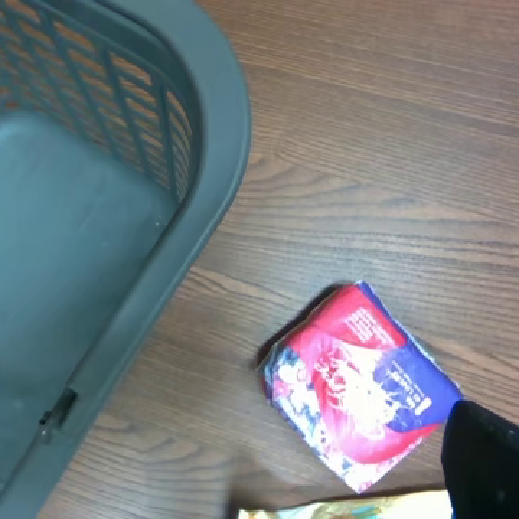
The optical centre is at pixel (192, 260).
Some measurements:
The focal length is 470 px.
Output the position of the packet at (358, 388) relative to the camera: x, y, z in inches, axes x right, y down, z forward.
(5.3, 4.0, 14.8)
